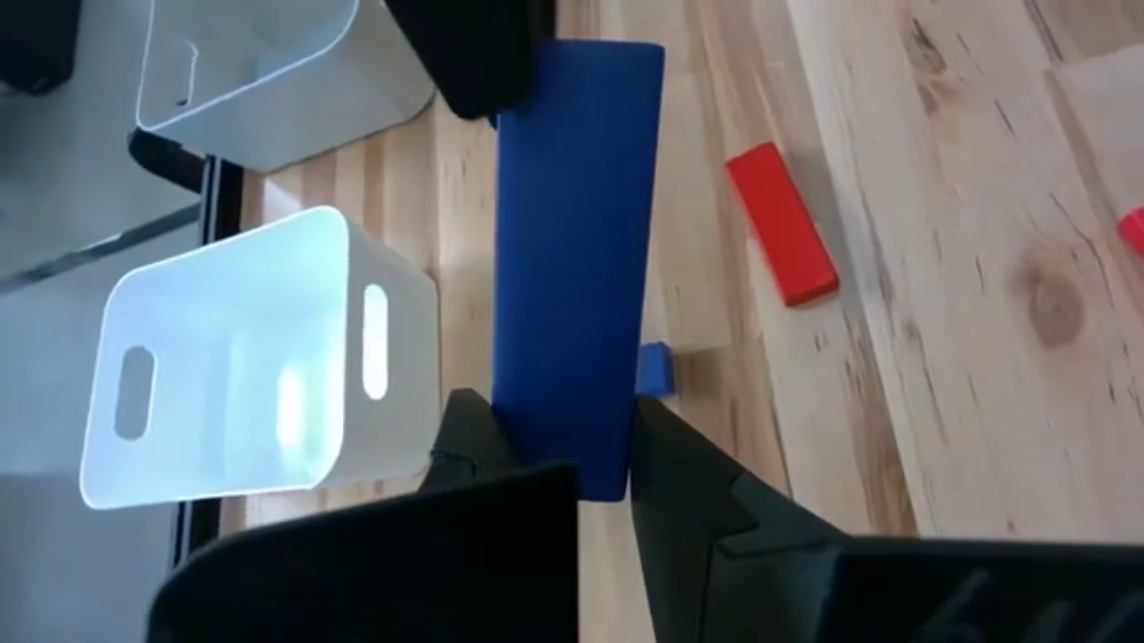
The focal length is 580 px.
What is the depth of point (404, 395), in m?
0.30
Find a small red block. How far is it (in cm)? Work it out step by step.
Pixel: (805, 274)
Edge pixels: (759, 235), (806, 214)
Size in the image = sqrt((806 - 759)^2 + (235 - 214)^2) = 51 px
True size ≈ 2.2 cm
Depth = focal length * true size / size in the image = 580 * 2.2 / 51 = 25.0 cm
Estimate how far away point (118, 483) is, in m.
0.33
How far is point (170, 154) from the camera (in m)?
0.47
